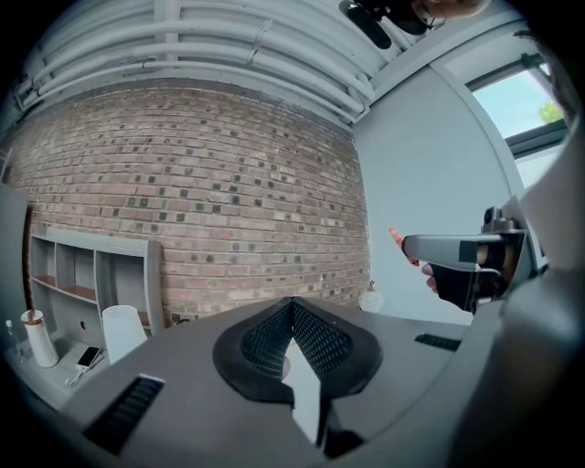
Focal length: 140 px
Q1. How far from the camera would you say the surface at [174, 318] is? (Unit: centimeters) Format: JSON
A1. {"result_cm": 45.5}

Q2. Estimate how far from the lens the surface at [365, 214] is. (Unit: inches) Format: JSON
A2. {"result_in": 43.0}

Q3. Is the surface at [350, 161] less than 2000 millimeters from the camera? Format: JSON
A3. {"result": true}

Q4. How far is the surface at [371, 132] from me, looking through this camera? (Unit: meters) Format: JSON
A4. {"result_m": 1.042}

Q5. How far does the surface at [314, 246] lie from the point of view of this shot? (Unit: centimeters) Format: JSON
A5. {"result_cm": 82.3}

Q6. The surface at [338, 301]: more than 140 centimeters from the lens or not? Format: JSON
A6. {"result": false}

